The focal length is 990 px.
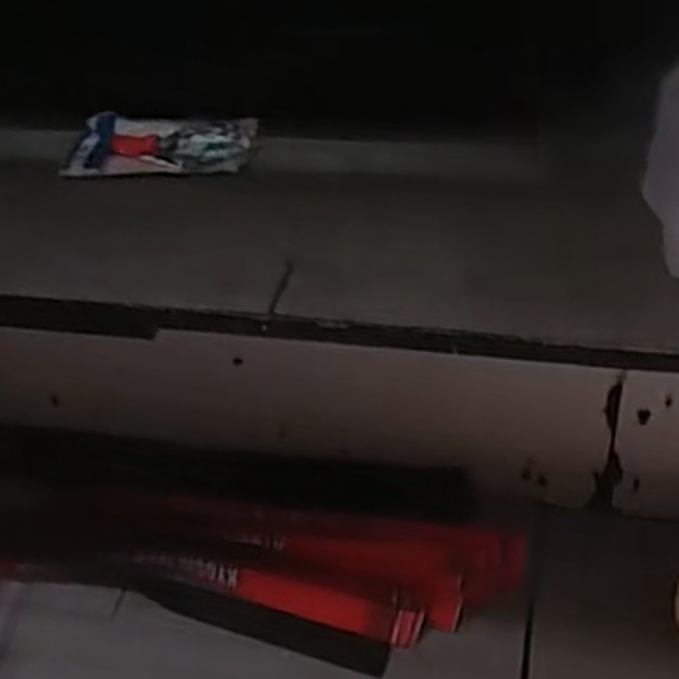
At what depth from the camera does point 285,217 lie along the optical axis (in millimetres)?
595

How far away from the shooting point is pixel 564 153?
0.60 meters

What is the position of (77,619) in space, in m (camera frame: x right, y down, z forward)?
(-0.194, 0.206, 0.727)

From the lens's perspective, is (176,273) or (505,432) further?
(505,432)

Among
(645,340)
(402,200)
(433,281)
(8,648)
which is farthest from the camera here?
(8,648)

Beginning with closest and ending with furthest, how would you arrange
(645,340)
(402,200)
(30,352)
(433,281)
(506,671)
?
(645,340), (433,281), (402,200), (506,671), (30,352)

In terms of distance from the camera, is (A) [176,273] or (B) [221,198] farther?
(B) [221,198]

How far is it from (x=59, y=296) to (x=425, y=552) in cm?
32.5

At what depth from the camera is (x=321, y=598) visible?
70.3 cm

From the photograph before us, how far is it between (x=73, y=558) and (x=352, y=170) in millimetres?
373

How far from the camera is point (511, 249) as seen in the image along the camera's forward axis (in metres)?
0.55

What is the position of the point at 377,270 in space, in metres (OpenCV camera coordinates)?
(0.021, -0.038, 0.547)

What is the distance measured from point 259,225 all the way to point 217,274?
0.178 ft

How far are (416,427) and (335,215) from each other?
8.39 inches

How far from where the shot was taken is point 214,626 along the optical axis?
0.71 meters

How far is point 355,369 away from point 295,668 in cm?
21.6

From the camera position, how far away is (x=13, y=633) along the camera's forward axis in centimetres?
73.9

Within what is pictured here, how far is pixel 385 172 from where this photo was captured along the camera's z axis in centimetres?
62.9

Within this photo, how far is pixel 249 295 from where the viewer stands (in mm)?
534

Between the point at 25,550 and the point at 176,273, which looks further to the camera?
the point at 25,550

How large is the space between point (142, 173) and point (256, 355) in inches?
6.58

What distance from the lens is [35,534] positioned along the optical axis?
77.7cm

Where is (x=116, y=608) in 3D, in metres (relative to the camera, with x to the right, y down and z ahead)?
(-0.166, 0.200, 0.732)
